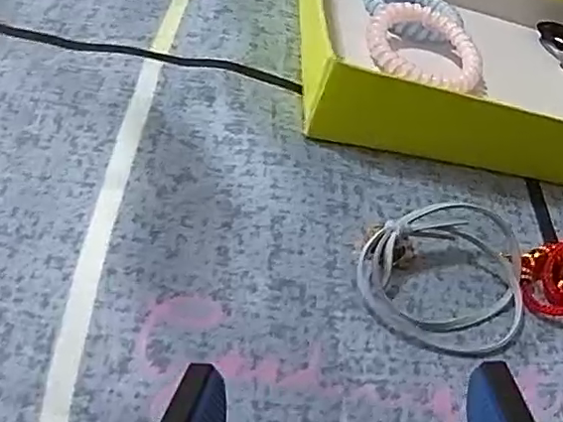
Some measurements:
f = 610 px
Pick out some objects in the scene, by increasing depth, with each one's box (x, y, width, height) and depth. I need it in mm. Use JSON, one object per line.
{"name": "light blue cord bracelet", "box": [356, 202, 168, 155], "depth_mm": 215}
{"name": "pink coil hair tie", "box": [366, 2, 117, 91], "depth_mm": 262}

